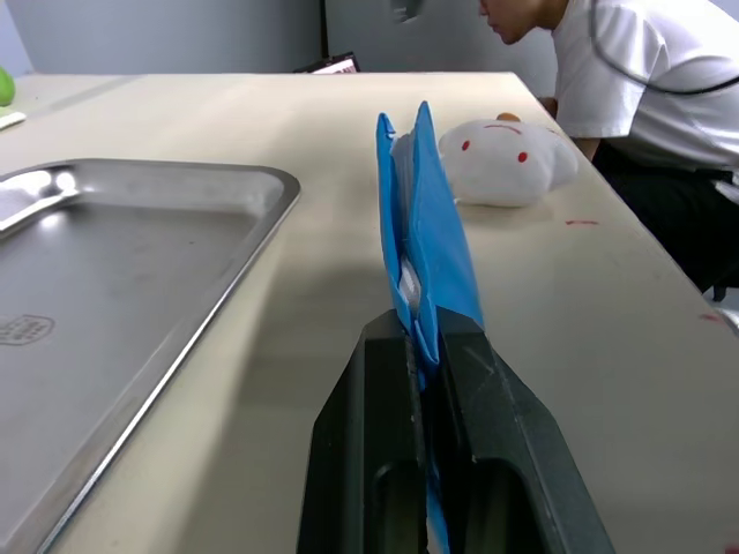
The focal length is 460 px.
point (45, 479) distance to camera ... 14.3 centimetres
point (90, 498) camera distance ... 13.6 centimetres
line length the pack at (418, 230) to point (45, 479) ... 14.6 centimetres
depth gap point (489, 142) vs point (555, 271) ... 4.3 centimetres
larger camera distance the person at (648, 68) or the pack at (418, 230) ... The person
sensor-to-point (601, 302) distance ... 21.3 centimetres
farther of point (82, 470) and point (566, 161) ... Point (566, 161)
